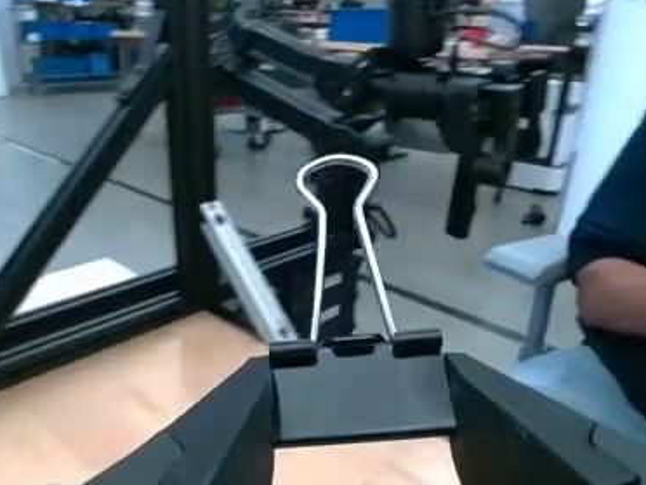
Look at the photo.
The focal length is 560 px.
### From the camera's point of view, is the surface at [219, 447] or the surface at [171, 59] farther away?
surface at [171, 59]

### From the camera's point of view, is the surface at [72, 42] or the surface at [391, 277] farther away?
surface at [72, 42]

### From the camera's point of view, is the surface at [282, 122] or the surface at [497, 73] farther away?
surface at [282, 122]

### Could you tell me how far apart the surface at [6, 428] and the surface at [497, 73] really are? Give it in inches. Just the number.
19.8

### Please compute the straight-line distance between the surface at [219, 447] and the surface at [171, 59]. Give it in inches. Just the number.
16.9

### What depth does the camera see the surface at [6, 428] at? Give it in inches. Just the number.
14.2

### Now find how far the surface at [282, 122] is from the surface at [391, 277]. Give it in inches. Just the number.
80.7

